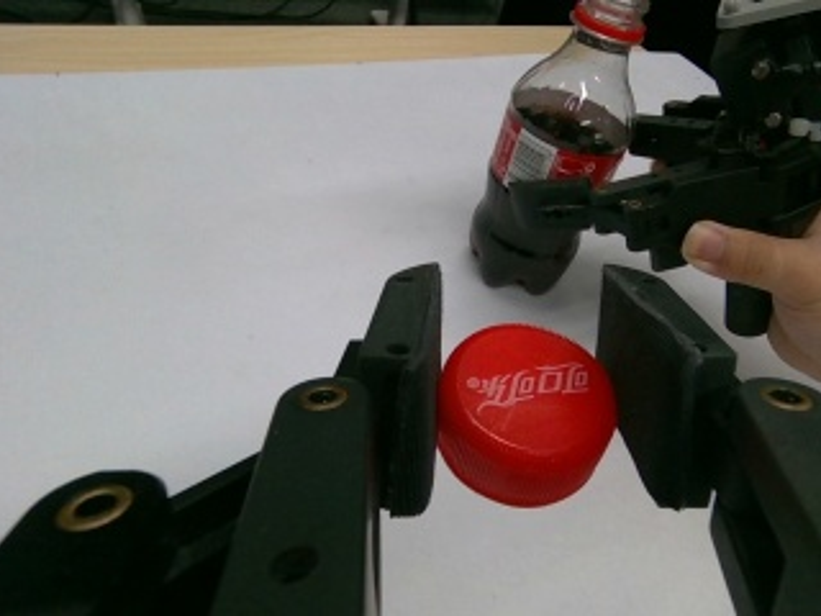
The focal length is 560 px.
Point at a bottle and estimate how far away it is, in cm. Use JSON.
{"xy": [563, 134], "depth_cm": 24.2}
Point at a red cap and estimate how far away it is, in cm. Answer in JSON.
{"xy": [524, 396], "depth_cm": 9.6}
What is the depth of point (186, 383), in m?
0.236
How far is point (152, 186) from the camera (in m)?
0.300
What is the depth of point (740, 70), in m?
0.218
